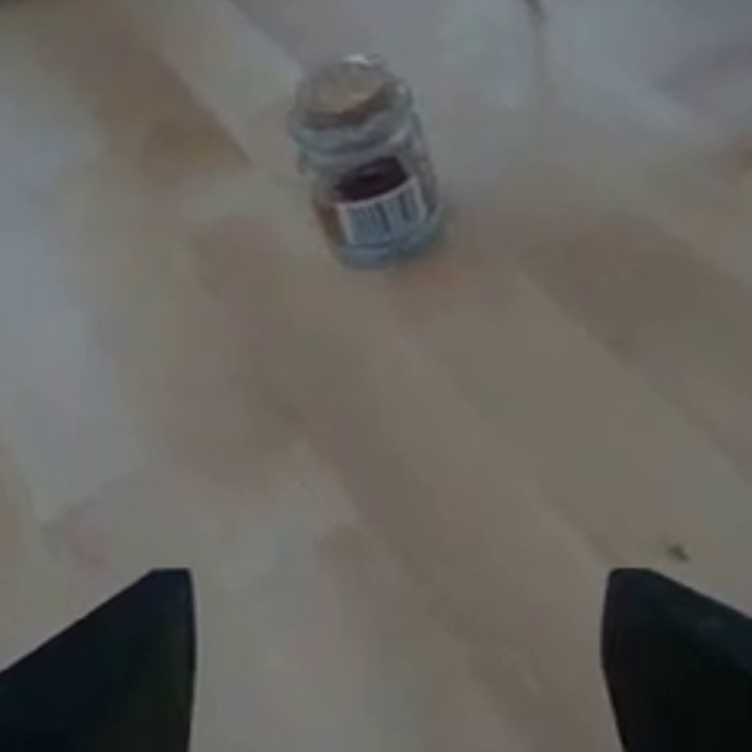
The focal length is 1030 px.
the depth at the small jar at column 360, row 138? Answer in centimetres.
31.7 cm
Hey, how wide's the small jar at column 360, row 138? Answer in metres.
0.038 m
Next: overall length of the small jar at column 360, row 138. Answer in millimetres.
66 mm
